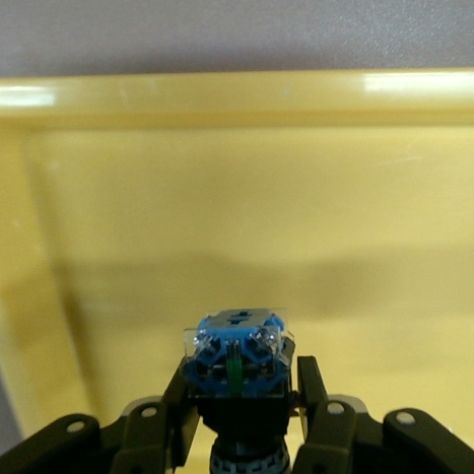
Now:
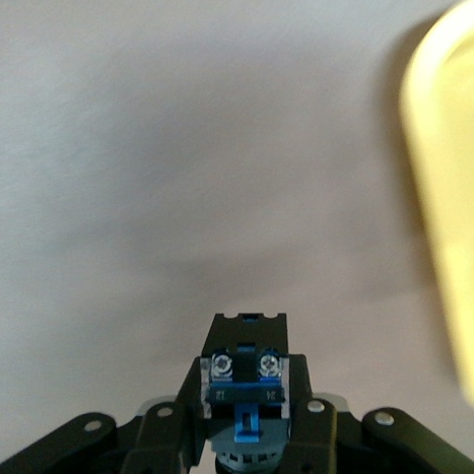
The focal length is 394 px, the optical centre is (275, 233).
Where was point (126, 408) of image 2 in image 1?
out of view
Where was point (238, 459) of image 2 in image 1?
moved
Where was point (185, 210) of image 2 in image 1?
out of view
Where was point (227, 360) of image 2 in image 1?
moved
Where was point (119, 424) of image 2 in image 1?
on the gripper
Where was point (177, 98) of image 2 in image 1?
out of view
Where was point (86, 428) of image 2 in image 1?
on the gripper
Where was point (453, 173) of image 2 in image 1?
[42, 252]
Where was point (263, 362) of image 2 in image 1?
moved
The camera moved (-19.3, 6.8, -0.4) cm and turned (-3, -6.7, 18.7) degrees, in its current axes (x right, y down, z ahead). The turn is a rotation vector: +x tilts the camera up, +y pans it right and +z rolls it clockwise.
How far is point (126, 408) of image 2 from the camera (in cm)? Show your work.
In image 1: out of view, so can't triangulate
Estimated depth ≈ 32.0 cm
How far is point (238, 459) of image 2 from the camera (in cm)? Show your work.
In image 1: it moved, so can't triangulate
Estimated depth ≈ 12.6 cm
